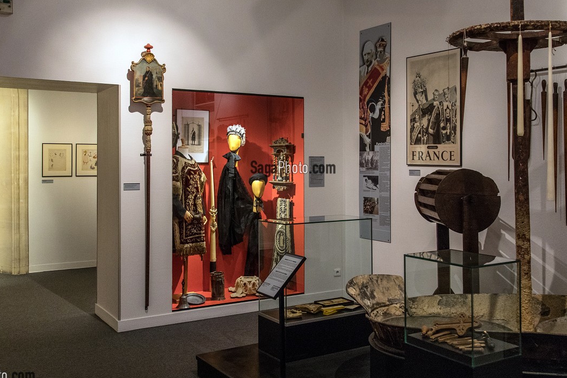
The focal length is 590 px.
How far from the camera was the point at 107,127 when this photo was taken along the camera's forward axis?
5862 mm

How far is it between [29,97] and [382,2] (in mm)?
5437

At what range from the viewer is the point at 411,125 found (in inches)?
235

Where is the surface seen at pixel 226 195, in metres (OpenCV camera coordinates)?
(-0.61, 0.07, 6.27)

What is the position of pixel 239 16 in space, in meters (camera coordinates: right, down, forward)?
(-0.47, -1.84, 6.24)

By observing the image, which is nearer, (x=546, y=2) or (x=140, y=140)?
(x=546, y=2)

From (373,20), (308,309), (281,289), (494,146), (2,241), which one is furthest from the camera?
(2,241)

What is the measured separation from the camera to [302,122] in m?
6.69

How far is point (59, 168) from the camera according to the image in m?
8.99

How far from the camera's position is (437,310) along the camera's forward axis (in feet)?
9.43

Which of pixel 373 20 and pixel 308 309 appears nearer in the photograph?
pixel 308 309

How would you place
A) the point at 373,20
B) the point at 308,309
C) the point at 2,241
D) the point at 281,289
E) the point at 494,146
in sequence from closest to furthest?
the point at 281,289 < the point at 308,309 < the point at 494,146 < the point at 373,20 < the point at 2,241

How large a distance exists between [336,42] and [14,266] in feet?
18.3

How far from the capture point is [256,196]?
6.43 meters

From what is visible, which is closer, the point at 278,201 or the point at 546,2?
the point at 546,2

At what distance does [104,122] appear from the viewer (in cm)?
592

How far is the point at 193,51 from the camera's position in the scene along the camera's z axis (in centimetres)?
595

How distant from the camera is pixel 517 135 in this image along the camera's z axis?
3.30 meters

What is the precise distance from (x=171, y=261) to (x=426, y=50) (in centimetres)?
329

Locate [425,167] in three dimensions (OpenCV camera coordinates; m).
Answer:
(1.41, -0.22, 5.83)

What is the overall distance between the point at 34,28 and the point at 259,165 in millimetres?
2611

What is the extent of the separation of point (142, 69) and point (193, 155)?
3.44 ft

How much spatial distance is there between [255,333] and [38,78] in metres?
3.00
